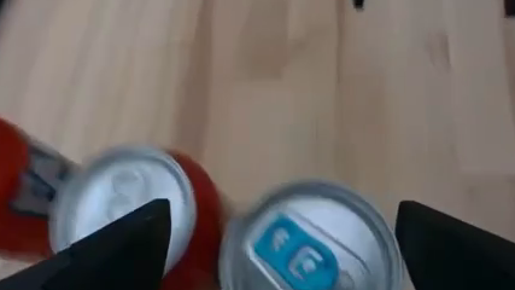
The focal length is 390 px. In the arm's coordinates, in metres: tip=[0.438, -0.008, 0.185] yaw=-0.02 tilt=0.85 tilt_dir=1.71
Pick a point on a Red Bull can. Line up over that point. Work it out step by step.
Red Bull can: pixel (310, 264)
Where the gripper would land: (291, 229)
Offset right in the image ≈ 0.005 m
Offset up in the image ≈ -0.011 m
Image right, in the arm's axes = (cos(yaw), sin(yaw)) = (cos(-0.02), sin(-0.02)) = (1.000, -0.020)
Image up, in the arm's axes = (-sin(yaw), cos(yaw)) = (0.020, 1.000)
Move = offset right × image right + offset up × image up = 0.005 × (1.000, -0.020) + (-0.011) × (0.020, 1.000) = (0.005, -0.011) m
New position = tip + move = (0.438, -0.008) + (0.005, -0.011) = (0.443, -0.019) m
Length of the move = √(0.005² + (-0.011)²) = 0.012 m
Already lined up (within 0.02 m)? 0.012 < 0.02, so yes
